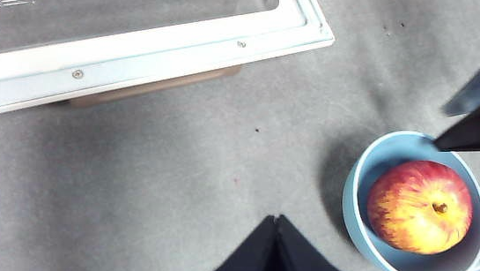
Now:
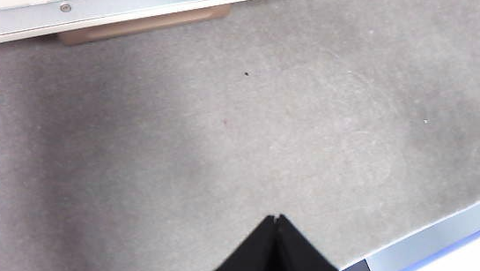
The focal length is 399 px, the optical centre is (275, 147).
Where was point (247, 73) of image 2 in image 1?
[257, 129]
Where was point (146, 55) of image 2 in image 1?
[157, 114]
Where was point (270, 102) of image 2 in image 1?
[281, 159]
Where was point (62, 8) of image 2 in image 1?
[74, 74]
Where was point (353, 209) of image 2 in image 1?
[368, 270]
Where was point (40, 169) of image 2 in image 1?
[48, 237]
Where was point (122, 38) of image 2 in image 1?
[134, 98]
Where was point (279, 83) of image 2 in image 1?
[290, 139]
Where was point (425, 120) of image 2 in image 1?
hidden
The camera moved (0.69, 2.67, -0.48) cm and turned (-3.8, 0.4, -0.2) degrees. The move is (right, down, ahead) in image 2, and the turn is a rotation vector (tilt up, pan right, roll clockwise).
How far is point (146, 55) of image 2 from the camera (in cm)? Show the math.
In image 1: (157, 114)
Lens distortion: small
Corrected for the turn = (157, 114) rotated by (3.8, -0.4, 0.2) degrees = (153, 87)
Parallax in y = 87 - 55 = 32 px
Pixels from centre = 87 - 147 = -60 px
Depth = (focal length * move down - pixels from centre * move ahead) / parallax = (399 * 2.67 - (-60) * (-0.48)) / 32 = (1065.33 - 28.8) / 32 = 1036.53 / 32 = 32.4 cm
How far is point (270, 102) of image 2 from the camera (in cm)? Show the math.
In image 1: (281, 159)
Lens distortion: small
Corrected for the turn = (281, 159) rotated by (3.8, -0.4, 0.2) degrees = (278, 133)
Parallax in y = 133 - 102 = 31 px
Pixels from centre = 133 - 147 = -14 px
Depth = (focal length * move down - pixels from centre * move ahead) / parallax = (399 * 2.67 - (-14) * (-0.48)) / 31 = (1065.33 - 6.72) / 31 = 1058.61 / 31 = 34.1 cm
